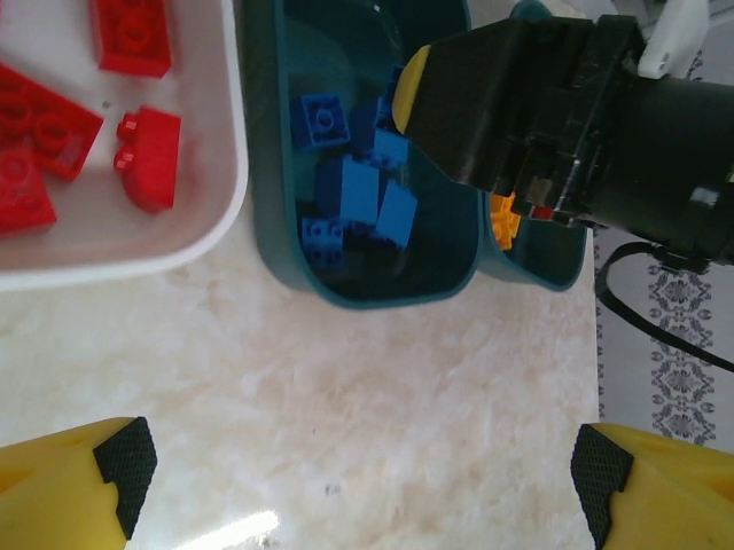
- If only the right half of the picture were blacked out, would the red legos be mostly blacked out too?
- No
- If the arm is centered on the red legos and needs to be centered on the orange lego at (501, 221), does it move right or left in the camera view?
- Right
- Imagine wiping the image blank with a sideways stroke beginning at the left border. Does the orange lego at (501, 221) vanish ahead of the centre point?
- No
